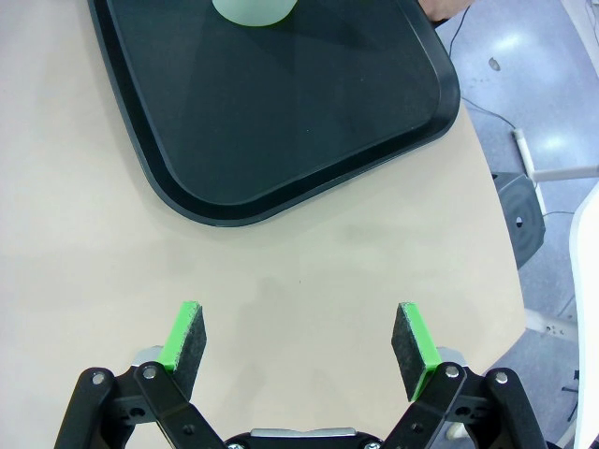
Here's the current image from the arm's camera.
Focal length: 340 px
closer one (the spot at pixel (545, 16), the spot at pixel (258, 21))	The spot at pixel (258, 21).
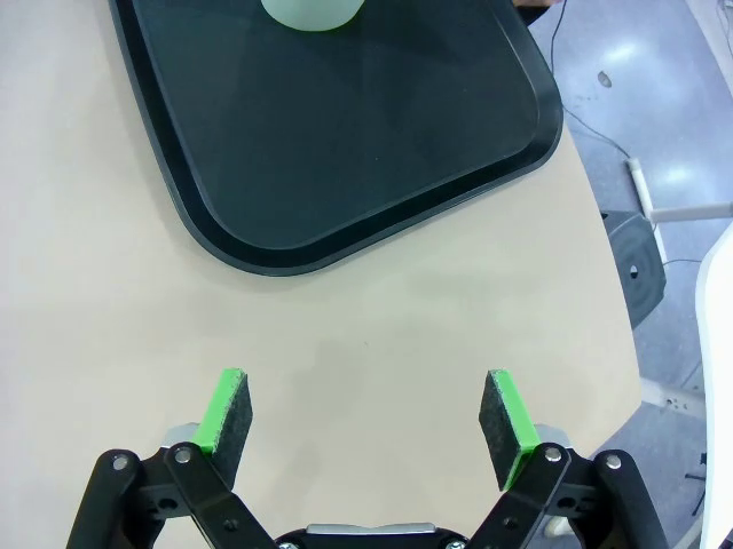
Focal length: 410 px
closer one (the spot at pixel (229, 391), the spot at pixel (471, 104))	The spot at pixel (229, 391).
